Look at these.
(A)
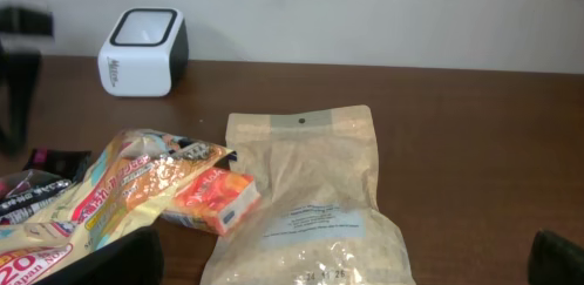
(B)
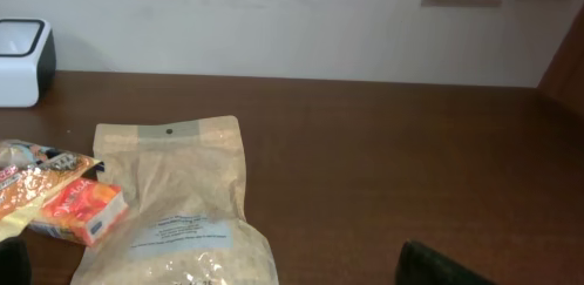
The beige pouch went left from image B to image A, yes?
no

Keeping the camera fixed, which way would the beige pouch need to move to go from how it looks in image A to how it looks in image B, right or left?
left

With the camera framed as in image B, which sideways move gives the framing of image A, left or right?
left

